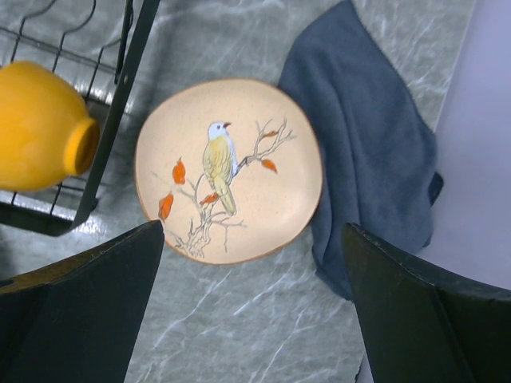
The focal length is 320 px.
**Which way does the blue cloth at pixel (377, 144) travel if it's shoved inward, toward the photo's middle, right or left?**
left

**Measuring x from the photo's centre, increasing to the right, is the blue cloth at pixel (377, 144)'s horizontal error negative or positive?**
positive

